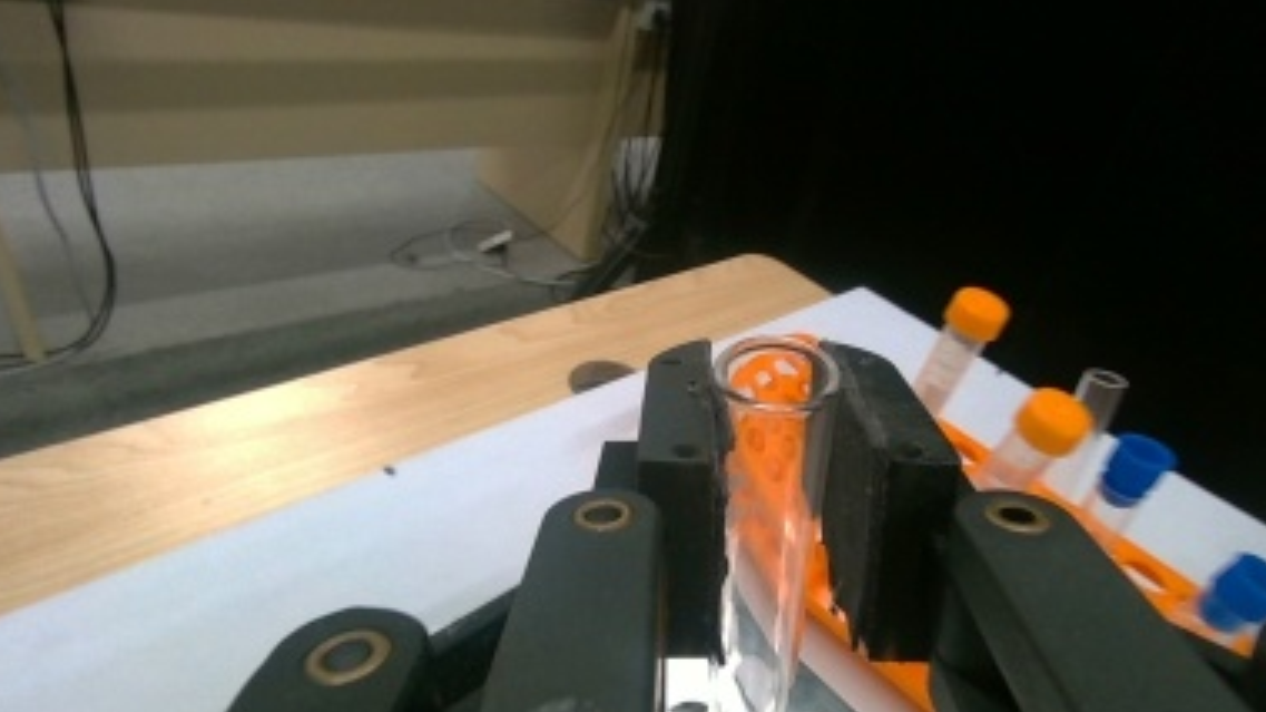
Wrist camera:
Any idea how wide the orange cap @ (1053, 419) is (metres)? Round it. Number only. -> 0.02
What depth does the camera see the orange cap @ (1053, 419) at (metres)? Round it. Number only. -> 0.23
